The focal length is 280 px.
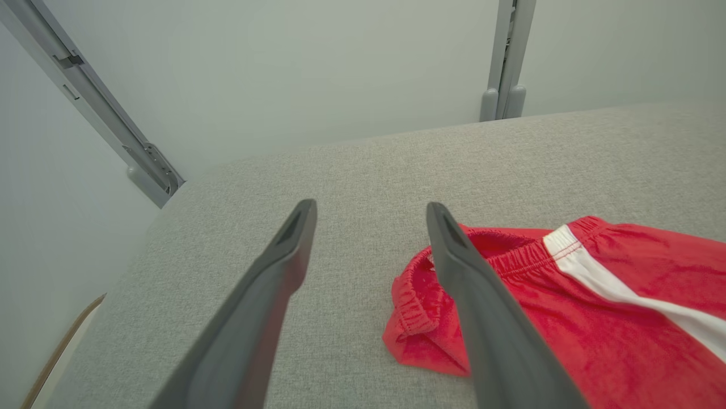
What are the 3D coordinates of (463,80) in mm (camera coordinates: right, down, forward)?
(255, -289, 701)

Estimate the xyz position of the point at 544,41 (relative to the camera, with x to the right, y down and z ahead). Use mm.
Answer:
(421, -357, 631)

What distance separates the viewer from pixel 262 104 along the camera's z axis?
747 mm

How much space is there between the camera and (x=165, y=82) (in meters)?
0.70

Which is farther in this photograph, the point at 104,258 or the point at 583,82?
the point at 583,82

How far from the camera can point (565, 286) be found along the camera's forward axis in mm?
184

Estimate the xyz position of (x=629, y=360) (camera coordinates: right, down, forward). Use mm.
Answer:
(160, 100, 157)

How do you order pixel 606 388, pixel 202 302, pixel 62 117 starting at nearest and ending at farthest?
pixel 606 388
pixel 202 302
pixel 62 117

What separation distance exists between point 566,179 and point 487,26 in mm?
490

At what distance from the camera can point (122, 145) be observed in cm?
71.1

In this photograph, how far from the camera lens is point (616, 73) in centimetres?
67.1

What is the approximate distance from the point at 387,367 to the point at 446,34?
671mm

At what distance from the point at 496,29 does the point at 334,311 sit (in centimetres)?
69.0

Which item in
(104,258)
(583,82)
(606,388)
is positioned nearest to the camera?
(606,388)

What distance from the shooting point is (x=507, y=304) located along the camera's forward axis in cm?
6.4

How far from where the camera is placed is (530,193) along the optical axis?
28.0 centimetres

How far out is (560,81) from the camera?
69.6cm

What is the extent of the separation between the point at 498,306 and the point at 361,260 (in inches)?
7.89

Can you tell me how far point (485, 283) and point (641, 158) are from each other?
36.1 centimetres

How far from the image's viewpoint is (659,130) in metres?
0.33

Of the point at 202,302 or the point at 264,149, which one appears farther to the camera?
the point at 264,149

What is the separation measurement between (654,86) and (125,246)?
1420 mm

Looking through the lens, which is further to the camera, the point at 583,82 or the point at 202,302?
the point at 583,82
